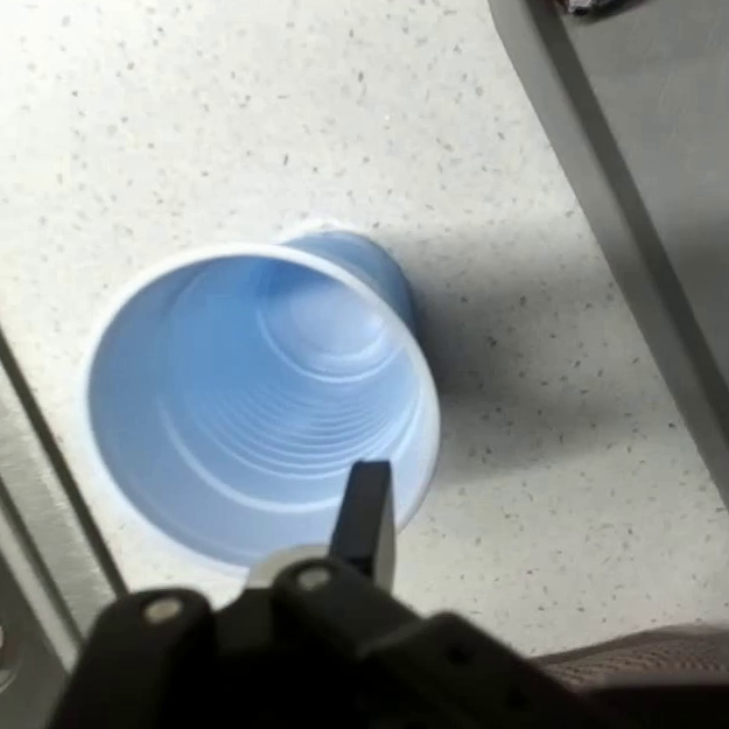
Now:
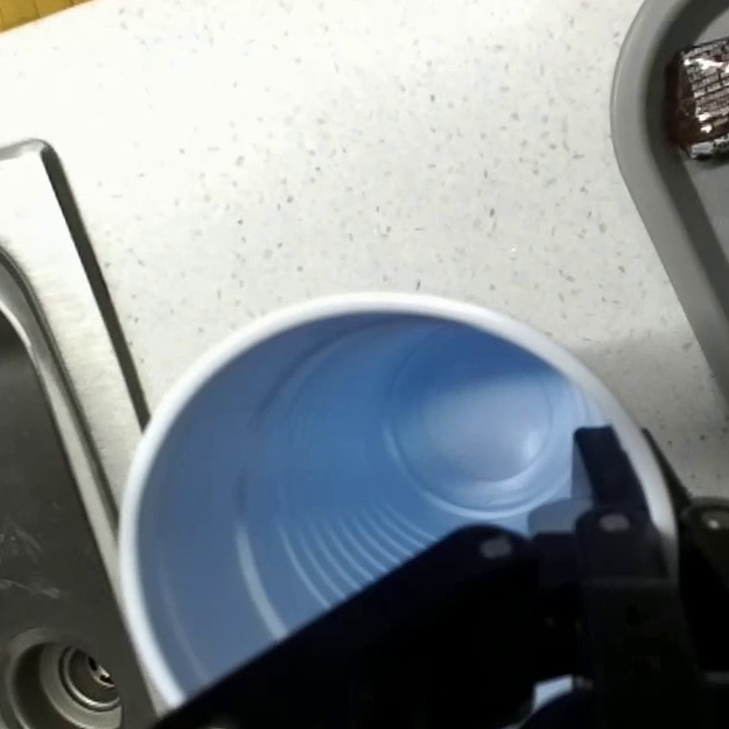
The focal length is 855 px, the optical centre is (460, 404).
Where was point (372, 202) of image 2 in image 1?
[226, 67]
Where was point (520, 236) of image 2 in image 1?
[393, 102]
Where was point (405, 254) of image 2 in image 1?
[268, 126]
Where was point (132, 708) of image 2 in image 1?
[14, 627]
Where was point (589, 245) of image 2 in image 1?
[466, 110]
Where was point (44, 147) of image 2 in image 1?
out of view
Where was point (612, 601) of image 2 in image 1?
on the gripper
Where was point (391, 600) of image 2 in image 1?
on the gripper
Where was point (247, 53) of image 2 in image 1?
out of view
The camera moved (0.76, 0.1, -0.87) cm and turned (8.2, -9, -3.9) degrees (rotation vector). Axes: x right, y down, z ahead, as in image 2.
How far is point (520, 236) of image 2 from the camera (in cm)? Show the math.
Match in image 1: (393, 102)
Lens distortion: small
Without the rotation = (393, 102) rotated by (-8.2, 9, 3.9) degrees = (544, 234)
Shift in x = 544 - 520 = 24 px
Pixels from centre = 544 - 460 = 84 px
Depth = (focal length × move right - pixels from centre × move ahead) / shift = (855 × 0.76 - 84 × (-0.87)) / 24 = (649.8 - (-73.08)) / 24 = 722.88 / 24 = 30.1 cm
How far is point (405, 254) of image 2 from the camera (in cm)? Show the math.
Match in image 1: (268, 126)
Lens distortion: small
Without the rotation = (268, 126) rotated by (-8.2, 9, 3.9) degrees = (424, 253)
Shift in x = 424 - 405 = 19 px
Pixels from centre = 424 - 460 = -36 px
Depth = (focal length × move right - pixels from centre × move ahead) / shift = (855 × 0.76 - (-36) × (-0.87)) / 19 = (649.8 - 31.32) / 19 = 618.48 / 19 = 32.6 cm
